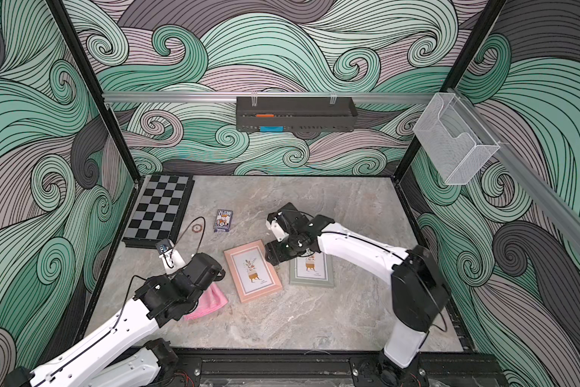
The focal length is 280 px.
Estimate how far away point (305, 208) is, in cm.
114.6
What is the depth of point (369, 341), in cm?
81.0
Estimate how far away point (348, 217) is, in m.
1.09
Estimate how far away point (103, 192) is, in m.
1.02
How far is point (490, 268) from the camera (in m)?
0.80
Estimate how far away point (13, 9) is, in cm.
64.5
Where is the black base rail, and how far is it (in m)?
(190, 369), 0.746 m
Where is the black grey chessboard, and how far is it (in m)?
(162, 198), 1.110 m
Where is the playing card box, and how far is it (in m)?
(222, 223), 1.051 m
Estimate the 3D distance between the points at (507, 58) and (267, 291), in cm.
94.2
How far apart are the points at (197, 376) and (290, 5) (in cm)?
105.3
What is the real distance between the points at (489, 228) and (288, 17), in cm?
84.6
